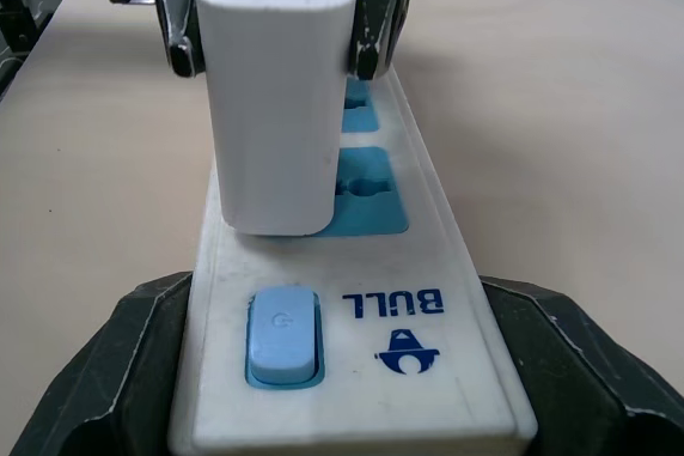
Which has less clearance from the photo's bottom edge, the blue switch or the blue socket faces? the blue switch
In top-left-origin pixel coordinates, would checking whether the y of the blue switch is below the y of the blue socket faces numerically return true? no
